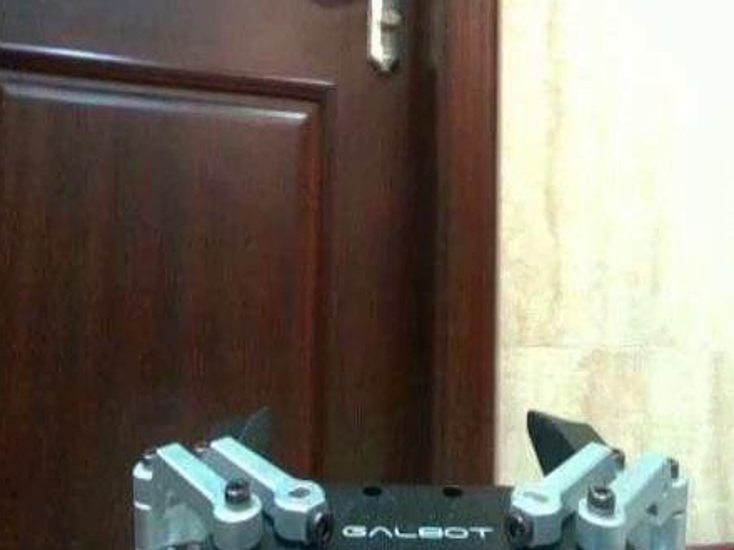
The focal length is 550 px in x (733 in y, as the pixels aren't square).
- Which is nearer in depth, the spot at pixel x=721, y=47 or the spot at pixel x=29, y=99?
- The spot at pixel x=29, y=99 sits closer.
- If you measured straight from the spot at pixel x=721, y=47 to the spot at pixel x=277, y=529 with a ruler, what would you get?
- I get 869 mm.
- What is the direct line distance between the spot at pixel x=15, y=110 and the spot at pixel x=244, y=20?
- ~286 mm
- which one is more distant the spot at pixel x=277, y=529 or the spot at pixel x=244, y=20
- Probably the spot at pixel x=244, y=20.
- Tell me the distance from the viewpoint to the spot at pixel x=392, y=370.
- Estimated at 747 mm.
